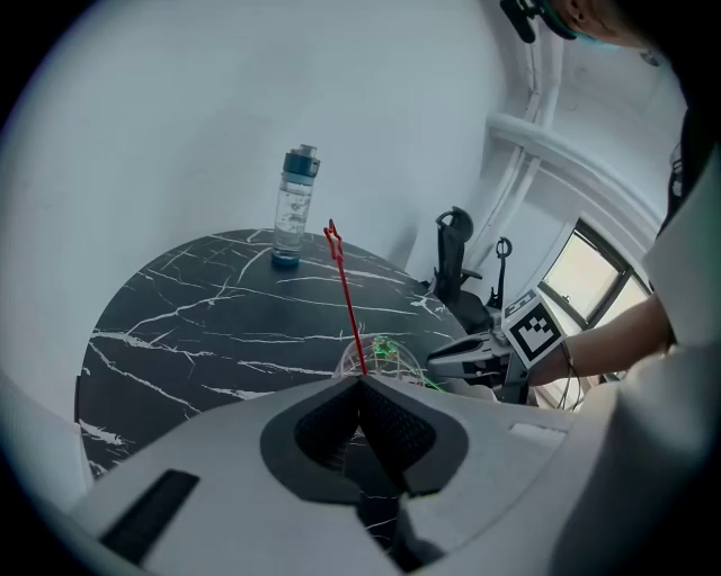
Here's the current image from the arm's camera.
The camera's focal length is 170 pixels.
Between pixel column 208, row 316 and pixel column 416, row 137, the one more in the foreground is pixel column 208, row 316.
From where the picture was taken, pixel column 443, row 195 is about 122.0 centimetres away.
The distance between the lens and pixel column 436, row 280 is 115.4 centimetres.
The vector from pixel column 436, row 280 to pixel column 416, row 137 has a length of 92.6 centimetres.
Going straight from pixel column 443, row 195 to pixel column 430, row 261 covers 77.9 centimetres.
The camera sees pixel column 430, row 261 at a depth of 183.3 centimetres.
The distance between the lens and pixel column 256, row 208 is 52.4 centimetres.
